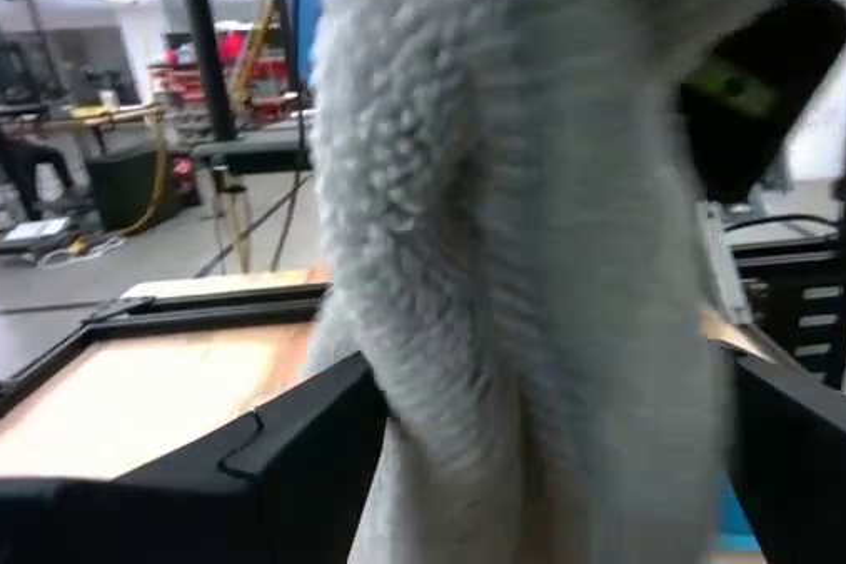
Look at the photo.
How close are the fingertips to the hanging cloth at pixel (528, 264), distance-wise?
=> 4 centimetres
